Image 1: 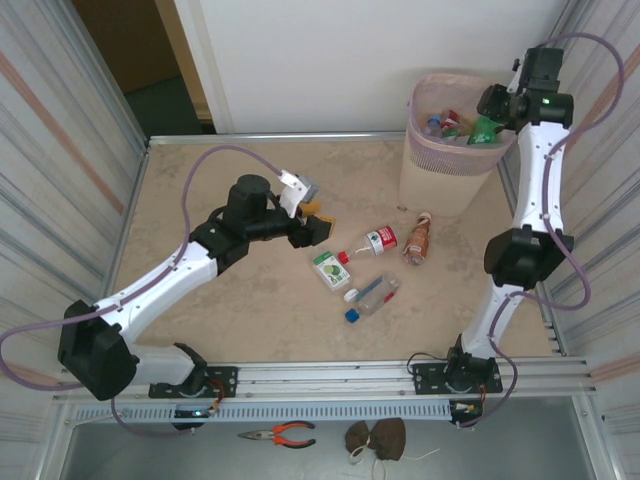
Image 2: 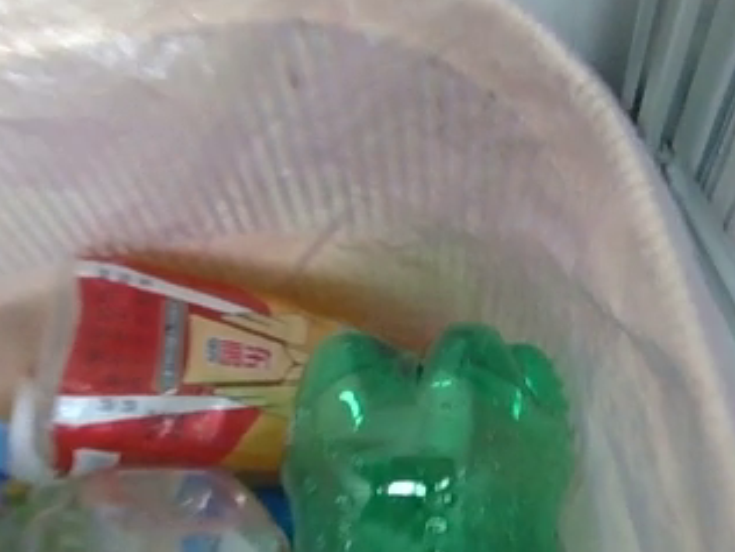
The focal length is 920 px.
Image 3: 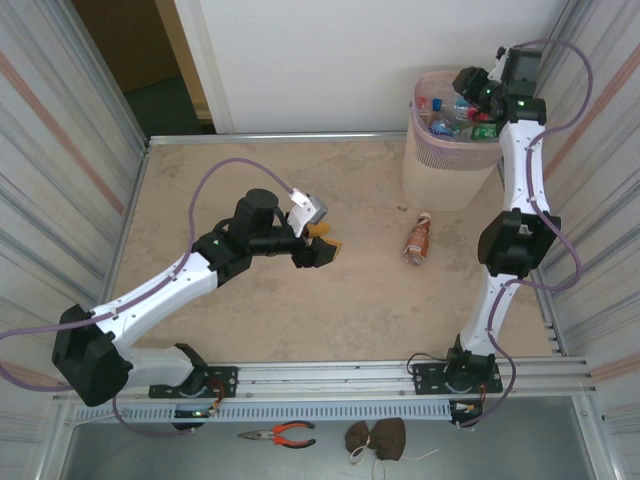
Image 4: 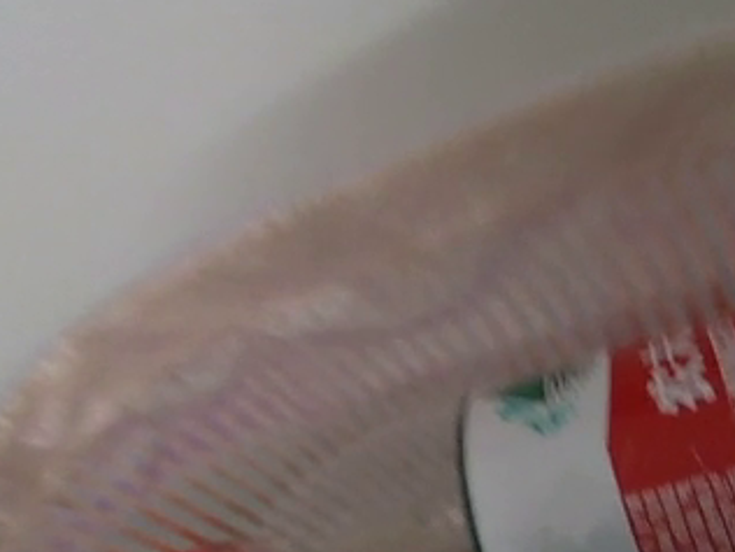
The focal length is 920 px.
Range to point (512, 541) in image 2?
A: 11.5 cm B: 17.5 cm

B

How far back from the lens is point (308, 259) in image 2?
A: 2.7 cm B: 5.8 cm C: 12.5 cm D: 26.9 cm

D

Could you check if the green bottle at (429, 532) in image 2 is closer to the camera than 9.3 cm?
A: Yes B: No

B

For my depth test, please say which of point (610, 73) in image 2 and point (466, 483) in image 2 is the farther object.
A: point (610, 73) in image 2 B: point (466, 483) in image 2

A

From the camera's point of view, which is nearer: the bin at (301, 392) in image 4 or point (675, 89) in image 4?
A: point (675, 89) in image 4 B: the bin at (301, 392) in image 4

A

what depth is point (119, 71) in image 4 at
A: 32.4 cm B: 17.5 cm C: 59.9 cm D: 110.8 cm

A

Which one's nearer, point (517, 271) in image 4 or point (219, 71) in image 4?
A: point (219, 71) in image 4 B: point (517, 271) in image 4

B

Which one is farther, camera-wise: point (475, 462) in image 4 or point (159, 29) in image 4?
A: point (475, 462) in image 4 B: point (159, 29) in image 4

B

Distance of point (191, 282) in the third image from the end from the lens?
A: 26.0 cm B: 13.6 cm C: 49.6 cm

A

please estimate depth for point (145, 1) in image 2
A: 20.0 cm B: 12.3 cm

A

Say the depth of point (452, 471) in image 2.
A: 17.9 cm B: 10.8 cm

A

